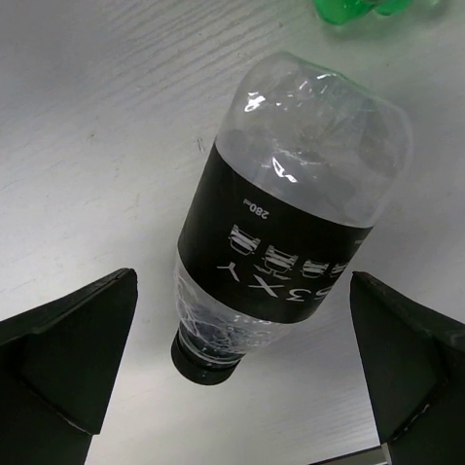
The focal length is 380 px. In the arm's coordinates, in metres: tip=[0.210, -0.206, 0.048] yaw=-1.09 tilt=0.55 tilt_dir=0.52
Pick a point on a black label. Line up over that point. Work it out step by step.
Black label: at (264, 256)
Where the gripper would land: (241, 278)
Error right in the picture ~ 0.009 m
Error up in the picture ~ 0.021 m
Picture right, in the arm's axes = (cos(yaw), sin(yaw)) = (cos(-1.09), sin(-1.09)) = (0.462, -0.887)
Picture up, in the arm's axes = (-sin(yaw), cos(yaw)) = (0.887, 0.462)
Move = error right * picture right + error up * picture up = 0.009 * (0.462, -0.887) + 0.021 * (0.887, 0.462) = (0.023, 0.002) m
Goal = tip + move = (0.210, -0.206) + (0.023, 0.002) = (0.233, -0.204) m
Distance to move = sqrt(0.023**2 + 0.002**2) = 0.023 m
Lined up already (within 0.02 m)? 0.023 >= 0.02, so no
